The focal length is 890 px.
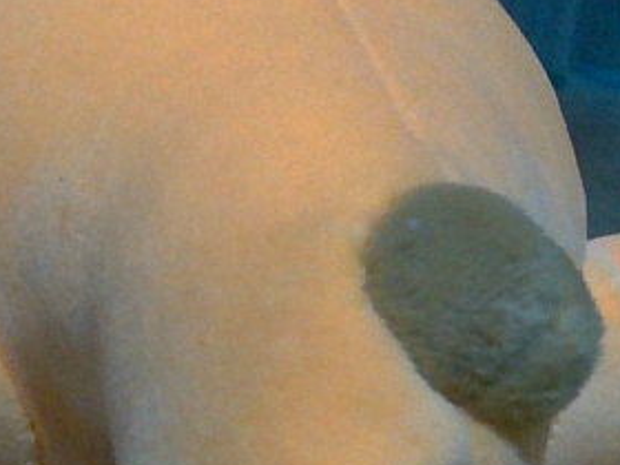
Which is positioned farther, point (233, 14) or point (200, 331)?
point (233, 14)

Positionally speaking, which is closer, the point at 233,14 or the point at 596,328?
the point at 596,328

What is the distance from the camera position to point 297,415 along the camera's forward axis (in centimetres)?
6.4

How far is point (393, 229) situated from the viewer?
0.073 m

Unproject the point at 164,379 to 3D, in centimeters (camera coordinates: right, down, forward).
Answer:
(-1.2, 1.2, 7.2)

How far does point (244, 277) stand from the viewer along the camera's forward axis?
72 millimetres

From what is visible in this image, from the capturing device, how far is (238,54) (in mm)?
97

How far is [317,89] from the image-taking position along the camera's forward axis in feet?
0.300

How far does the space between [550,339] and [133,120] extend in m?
0.049

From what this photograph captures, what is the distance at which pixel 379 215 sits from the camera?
0.074 m

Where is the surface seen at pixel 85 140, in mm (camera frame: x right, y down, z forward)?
(-25, -10, 96)

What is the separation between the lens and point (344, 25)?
0.106m

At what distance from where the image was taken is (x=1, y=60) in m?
0.110

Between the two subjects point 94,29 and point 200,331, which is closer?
point 200,331

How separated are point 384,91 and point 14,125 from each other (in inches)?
1.74

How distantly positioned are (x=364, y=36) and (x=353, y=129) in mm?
23

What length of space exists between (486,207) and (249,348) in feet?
0.072
